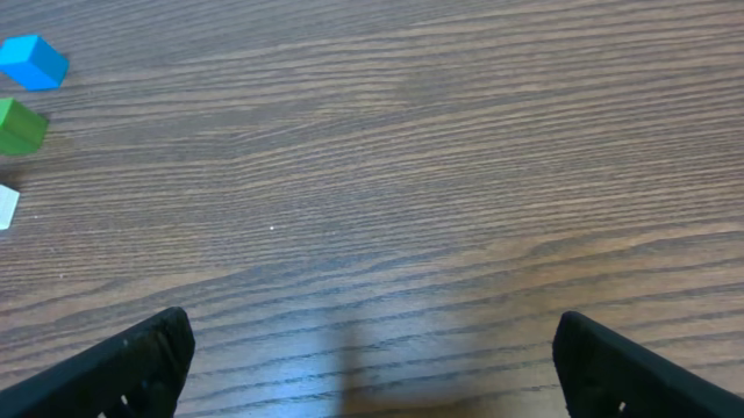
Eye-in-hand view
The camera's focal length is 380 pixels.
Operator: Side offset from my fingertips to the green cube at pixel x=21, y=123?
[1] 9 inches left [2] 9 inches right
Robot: 1
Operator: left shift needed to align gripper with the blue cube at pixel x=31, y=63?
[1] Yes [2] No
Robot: 1
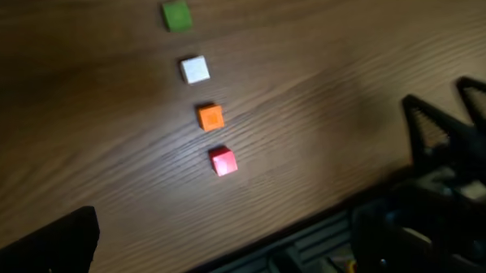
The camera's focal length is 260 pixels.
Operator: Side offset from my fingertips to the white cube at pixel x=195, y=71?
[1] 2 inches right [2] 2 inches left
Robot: 2
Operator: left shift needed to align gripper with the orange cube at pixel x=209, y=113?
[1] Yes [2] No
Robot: 1
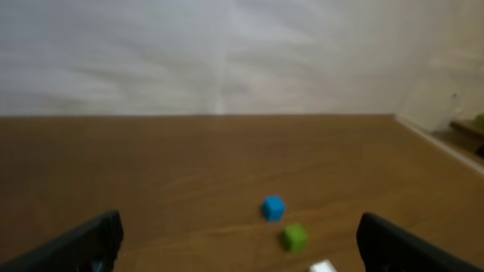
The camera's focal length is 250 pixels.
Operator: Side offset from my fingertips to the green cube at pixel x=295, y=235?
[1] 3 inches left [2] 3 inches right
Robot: 2
